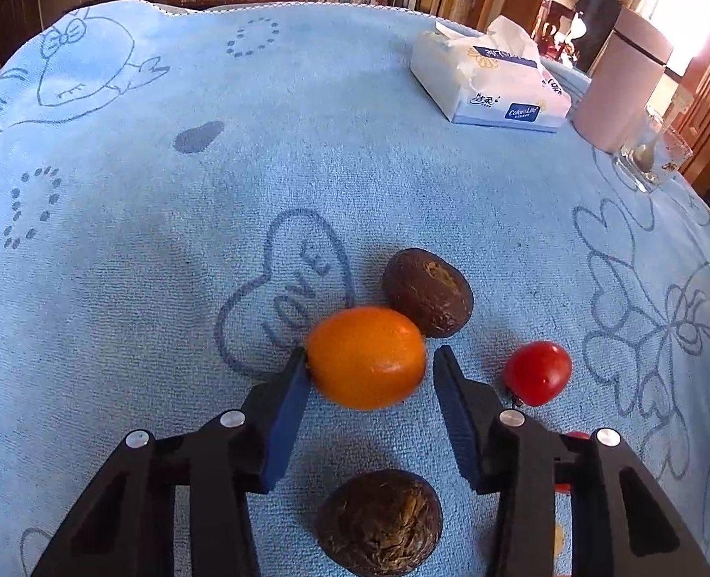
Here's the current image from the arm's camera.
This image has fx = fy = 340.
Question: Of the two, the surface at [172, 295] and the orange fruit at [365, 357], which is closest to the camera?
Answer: The orange fruit at [365, 357].

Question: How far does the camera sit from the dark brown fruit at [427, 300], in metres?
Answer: 0.119 m.

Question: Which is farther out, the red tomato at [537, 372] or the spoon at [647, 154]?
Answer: The spoon.

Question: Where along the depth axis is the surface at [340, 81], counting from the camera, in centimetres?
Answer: 22.5 cm.

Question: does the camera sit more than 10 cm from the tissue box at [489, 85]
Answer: Yes.

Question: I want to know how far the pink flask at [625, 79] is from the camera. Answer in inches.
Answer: 7.3 in.

